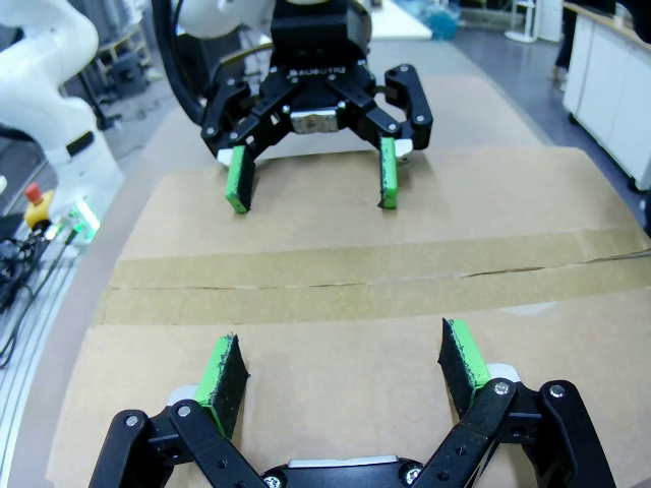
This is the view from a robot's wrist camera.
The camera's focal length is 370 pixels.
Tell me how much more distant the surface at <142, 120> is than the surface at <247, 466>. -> About 2.67 metres further away.
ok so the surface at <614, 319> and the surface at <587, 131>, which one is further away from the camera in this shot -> That's the surface at <587, 131>.
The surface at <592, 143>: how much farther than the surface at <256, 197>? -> 1.72 metres farther.
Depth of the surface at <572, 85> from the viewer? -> Estimated at 2.03 metres.
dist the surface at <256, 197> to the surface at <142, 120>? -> My estimate is 3.11 metres.
